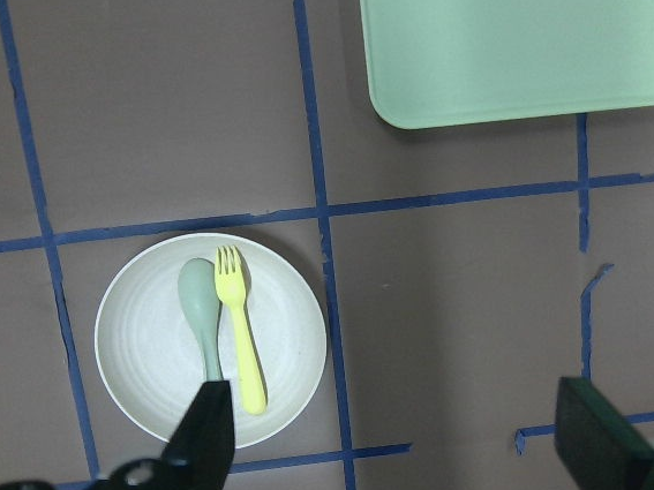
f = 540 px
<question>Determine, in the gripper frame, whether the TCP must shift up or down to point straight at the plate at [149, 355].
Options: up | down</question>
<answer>down</answer>
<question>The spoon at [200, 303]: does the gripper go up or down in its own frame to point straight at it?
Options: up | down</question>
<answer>down</answer>
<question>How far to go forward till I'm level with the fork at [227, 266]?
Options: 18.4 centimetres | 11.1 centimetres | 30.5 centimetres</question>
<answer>30.5 centimetres</answer>
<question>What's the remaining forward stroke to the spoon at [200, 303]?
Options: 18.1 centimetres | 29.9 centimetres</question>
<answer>29.9 centimetres</answer>
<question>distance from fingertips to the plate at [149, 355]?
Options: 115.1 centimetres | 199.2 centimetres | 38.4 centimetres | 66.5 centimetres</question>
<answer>38.4 centimetres</answer>
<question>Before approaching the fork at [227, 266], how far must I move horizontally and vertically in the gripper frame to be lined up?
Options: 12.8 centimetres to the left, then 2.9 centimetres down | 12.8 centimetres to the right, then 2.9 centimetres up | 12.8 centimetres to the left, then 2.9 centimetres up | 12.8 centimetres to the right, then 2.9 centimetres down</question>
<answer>12.8 centimetres to the left, then 2.9 centimetres down</answer>
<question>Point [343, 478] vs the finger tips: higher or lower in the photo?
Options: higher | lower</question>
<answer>lower</answer>
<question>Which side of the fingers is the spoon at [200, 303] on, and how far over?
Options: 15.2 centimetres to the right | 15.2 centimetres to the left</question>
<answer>15.2 centimetres to the left</answer>
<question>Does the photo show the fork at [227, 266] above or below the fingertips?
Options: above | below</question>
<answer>above</answer>
